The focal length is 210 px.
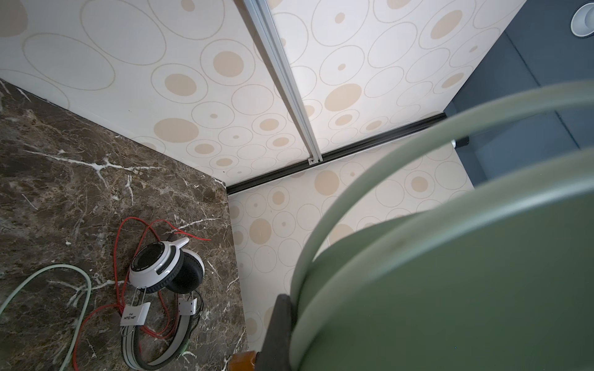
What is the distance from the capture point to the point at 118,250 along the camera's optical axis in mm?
423

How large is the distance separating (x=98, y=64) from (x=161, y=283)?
0.385m

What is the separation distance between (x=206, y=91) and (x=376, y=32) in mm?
375

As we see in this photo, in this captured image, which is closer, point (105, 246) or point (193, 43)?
point (193, 43)

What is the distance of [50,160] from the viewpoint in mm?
357

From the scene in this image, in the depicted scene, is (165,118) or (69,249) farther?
(165,118)

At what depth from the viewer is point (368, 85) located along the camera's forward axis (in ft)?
1.841

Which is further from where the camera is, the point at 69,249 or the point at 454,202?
the point at 69,249

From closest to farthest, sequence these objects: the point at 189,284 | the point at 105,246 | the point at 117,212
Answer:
1. the point at 105,246
2. the point at 117,212
3. the point at 189,284

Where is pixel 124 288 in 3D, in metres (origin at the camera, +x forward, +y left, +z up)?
(0.405, 0.331, -0.188)

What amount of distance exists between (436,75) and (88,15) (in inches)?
29.89

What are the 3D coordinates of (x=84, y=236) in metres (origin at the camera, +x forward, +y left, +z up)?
(0.374, 0.378, -0.087)

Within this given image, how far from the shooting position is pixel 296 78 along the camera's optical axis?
481 millimetres

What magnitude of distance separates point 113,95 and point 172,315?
0.472 m

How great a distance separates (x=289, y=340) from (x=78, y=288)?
1.541 ft

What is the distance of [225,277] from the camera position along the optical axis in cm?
73.4

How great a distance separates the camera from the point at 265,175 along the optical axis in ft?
3.096

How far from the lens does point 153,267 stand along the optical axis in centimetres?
40.2

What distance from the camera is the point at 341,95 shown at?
57.0 centimetres

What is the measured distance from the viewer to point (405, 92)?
629 mm

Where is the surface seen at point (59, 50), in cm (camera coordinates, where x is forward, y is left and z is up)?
(32.0, 36.3, 19.5)

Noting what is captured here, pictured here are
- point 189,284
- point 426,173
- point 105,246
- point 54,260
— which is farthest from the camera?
point 426,173

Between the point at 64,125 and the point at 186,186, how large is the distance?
314 millimetres
